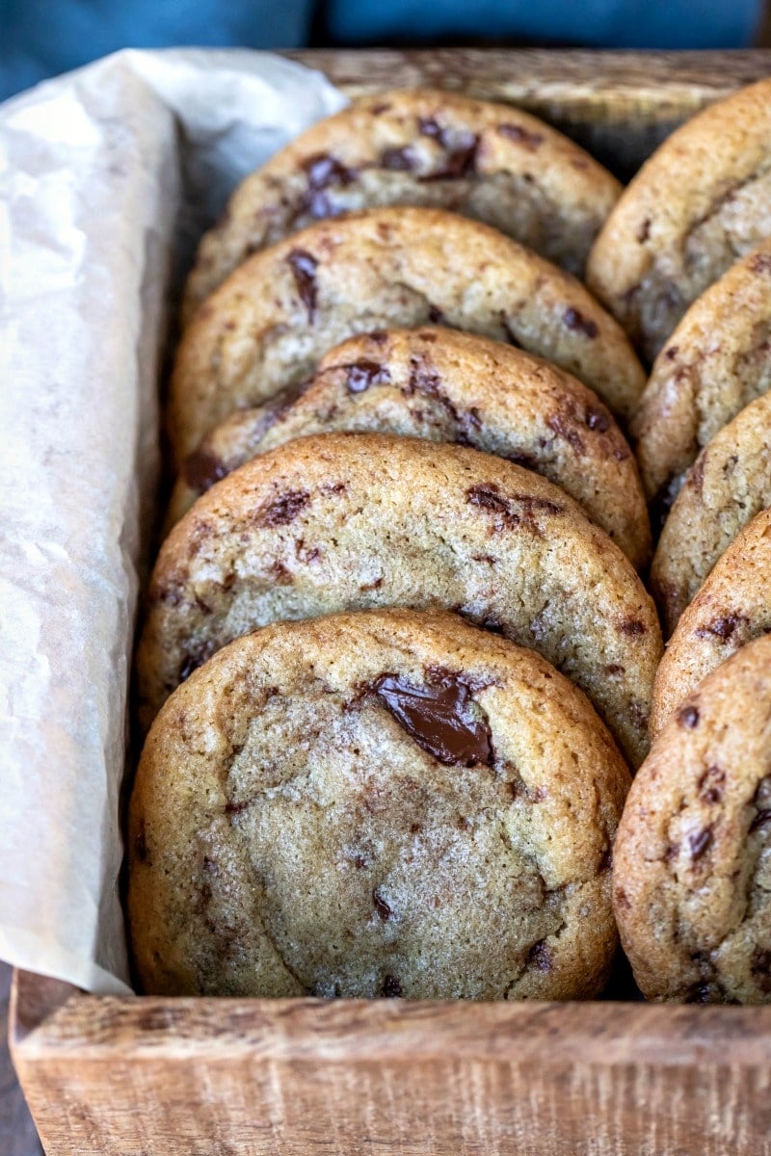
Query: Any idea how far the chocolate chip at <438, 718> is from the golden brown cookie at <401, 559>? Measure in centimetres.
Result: 3
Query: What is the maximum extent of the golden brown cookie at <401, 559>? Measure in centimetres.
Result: 8
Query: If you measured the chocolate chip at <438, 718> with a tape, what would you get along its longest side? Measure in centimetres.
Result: 2
